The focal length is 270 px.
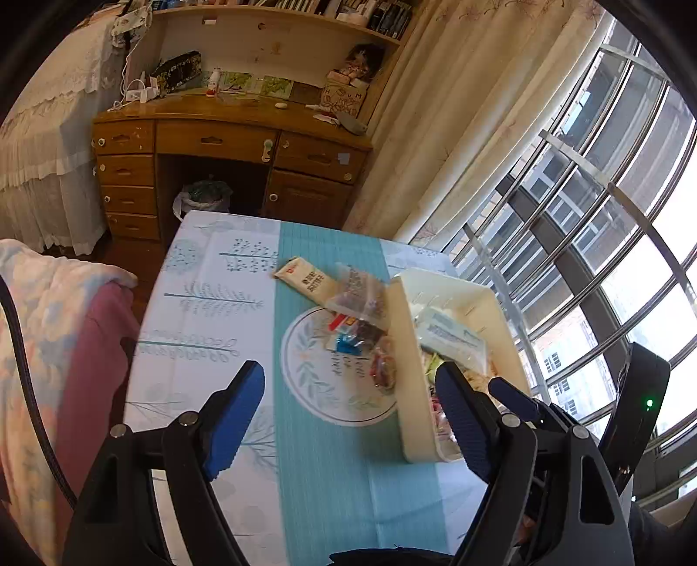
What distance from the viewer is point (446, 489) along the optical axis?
30.8 cm

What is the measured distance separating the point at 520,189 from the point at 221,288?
2.444 feet

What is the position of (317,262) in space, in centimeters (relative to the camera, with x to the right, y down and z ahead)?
(-5.5, -6.2, 50.5)

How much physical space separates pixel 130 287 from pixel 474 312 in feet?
2.810

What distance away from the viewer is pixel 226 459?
0.073 meters

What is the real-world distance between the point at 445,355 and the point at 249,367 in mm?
375

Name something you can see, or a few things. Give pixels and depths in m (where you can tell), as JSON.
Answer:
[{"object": "pink blanket", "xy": [48, 331]}, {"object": "clear bag", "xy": [361, 296]}, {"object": "wooden desk", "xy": [226, 143], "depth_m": 0.786}, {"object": "beige packet", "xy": [305, 281], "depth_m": 0.447}]

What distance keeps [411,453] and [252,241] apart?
448 mm

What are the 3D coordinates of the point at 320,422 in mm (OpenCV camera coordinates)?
(-34, 169, 326)

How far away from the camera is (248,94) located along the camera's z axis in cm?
97.1

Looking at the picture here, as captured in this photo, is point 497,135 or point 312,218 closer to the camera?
point 497,135

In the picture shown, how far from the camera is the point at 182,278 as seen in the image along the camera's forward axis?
37.7 cm

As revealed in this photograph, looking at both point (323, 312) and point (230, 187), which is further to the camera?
point (230, 187)

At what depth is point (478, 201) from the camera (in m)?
0.524

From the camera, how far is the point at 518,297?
564 mm

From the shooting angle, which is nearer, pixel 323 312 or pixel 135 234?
pixel 323 312

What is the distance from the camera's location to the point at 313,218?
1.109 meters

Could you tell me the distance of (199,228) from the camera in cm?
45.4
